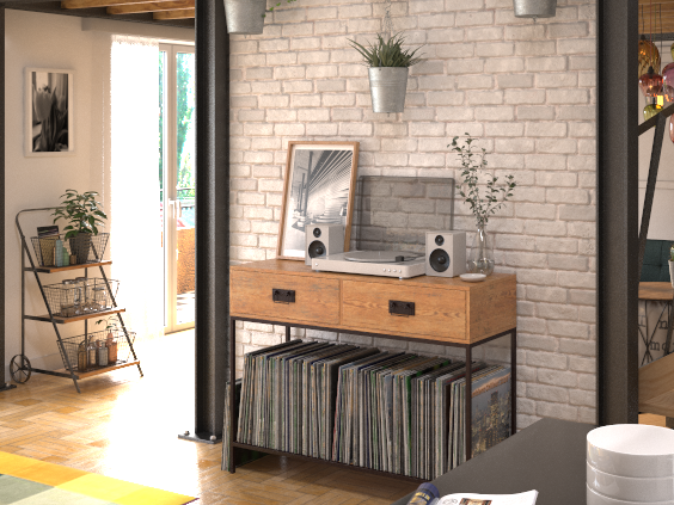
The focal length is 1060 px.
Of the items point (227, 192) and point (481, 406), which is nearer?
point (481, 406)

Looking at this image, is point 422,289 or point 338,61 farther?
point 338,61

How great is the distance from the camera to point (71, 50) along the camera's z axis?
7.19 metres

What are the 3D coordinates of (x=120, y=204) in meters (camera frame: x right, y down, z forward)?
(-1.52, -0.35, 7.63)

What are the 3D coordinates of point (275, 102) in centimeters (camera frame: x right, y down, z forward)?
(-31, -76, 534)

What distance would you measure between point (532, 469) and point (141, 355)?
5.84m

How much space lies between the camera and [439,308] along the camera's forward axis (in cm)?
437

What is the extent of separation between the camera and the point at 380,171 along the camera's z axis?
197 inches

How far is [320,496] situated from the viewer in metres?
4.78

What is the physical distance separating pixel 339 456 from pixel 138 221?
3.46 m

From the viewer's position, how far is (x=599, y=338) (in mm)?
4366

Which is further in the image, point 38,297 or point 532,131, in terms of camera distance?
point 38,297

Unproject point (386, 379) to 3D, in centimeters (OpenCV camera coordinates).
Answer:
(21, 53, 459)

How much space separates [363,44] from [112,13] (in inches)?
112

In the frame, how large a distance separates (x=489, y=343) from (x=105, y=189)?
12.1 ft

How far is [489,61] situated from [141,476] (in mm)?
2477

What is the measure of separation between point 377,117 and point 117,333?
335 cm

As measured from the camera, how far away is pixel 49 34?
7039mm

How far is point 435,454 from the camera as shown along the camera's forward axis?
447 centimetres

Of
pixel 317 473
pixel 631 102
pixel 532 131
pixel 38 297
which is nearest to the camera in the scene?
pixel 631 102

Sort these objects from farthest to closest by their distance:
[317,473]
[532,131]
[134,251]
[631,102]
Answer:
1. [134,251]
2. [317,473]
3. [532,131]
4. [631,102]

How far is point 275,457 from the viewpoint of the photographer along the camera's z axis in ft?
17.5

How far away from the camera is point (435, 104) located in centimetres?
480
